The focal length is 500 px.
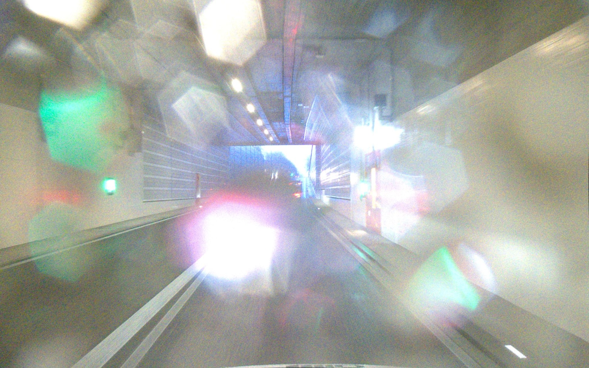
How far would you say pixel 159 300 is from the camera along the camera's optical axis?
21.2 feet

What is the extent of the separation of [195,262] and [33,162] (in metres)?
5.64

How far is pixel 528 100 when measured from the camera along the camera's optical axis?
5931 millimetres

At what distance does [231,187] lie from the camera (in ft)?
153

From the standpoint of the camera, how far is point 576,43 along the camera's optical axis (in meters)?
4.98

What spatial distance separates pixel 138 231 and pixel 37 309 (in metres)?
9.04

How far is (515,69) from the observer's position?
6.23 m

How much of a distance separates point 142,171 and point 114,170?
3.68m

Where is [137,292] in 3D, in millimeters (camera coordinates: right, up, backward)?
(-2254, -1485, -6907)

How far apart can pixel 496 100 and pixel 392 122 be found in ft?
20.1

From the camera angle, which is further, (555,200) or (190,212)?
(190,212)

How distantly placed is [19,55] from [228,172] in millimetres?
33856

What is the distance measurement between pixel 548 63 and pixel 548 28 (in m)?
0.36

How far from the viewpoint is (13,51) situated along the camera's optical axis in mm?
11040

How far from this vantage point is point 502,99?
6634 millimetres

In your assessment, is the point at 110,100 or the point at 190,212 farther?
the point at 190,212

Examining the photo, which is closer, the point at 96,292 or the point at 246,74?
the point at 96,292

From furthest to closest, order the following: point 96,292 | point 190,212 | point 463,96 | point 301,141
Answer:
point 301,141 → point 190,212 → point 463,96 → point 96,292

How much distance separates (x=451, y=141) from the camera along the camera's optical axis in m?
8.51

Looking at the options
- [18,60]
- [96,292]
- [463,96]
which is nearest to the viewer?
[96,292]

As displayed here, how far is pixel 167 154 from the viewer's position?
969 inches

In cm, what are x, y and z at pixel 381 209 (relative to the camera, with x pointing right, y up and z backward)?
(240, -80, -1446)

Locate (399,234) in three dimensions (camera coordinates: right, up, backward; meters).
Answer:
(2.49, -1.27, -12.34)
